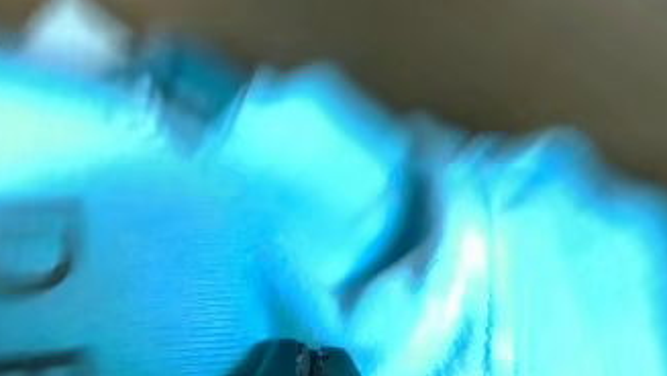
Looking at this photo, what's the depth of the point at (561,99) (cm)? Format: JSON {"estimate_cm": 19.8}
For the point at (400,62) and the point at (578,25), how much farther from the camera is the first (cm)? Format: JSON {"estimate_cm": 4.1}
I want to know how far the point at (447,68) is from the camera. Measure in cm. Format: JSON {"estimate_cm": 20.9}
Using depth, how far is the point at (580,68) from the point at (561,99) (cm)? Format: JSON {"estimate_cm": 1.4}
